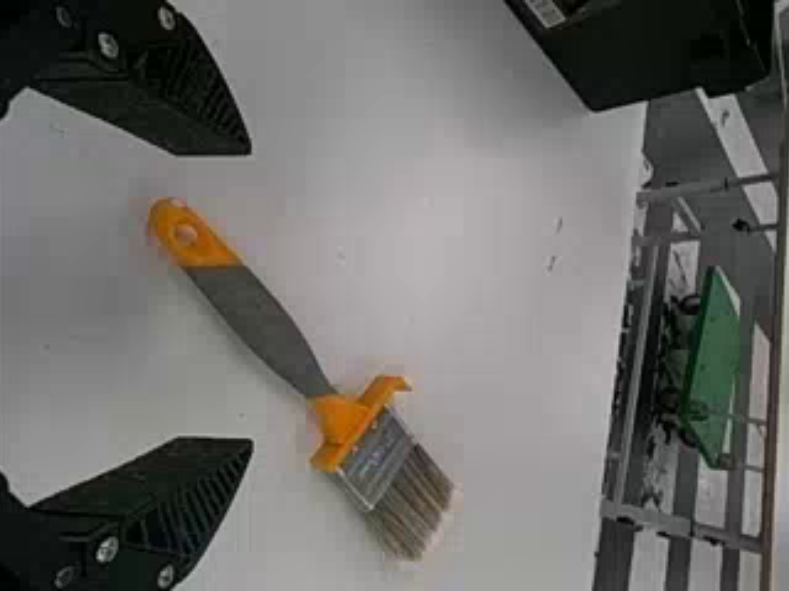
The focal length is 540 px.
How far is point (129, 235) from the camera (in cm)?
21.6
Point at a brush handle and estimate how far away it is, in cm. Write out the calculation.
Location: (255, 313)
Edge pixels: (155, 204), (325, 392)
Size in the image = √((325 − 155)² + (392 − 204)²) = 253 px
Real size ≈ 11.4 cm
Depth = focal length × real size ÷ size in the image = 540 × 11.4 ÷ 253 = 24.3 cm
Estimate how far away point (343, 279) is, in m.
0.29
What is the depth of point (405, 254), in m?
0.33
